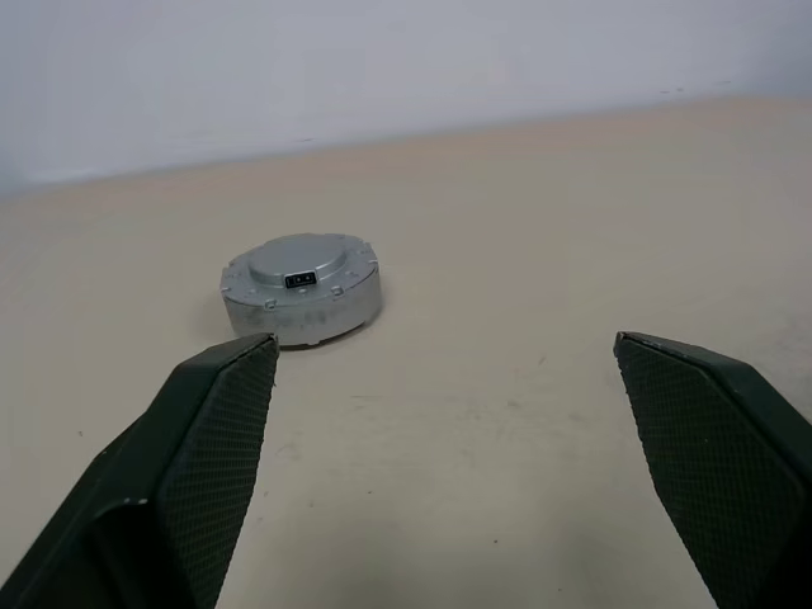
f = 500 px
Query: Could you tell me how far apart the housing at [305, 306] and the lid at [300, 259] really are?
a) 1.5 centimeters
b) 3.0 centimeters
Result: b
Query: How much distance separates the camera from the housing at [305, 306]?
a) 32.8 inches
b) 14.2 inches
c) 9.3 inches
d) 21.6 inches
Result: c
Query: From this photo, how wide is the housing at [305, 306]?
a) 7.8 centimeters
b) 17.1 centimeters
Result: a
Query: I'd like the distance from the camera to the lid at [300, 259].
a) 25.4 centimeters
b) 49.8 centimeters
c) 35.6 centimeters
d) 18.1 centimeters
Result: a
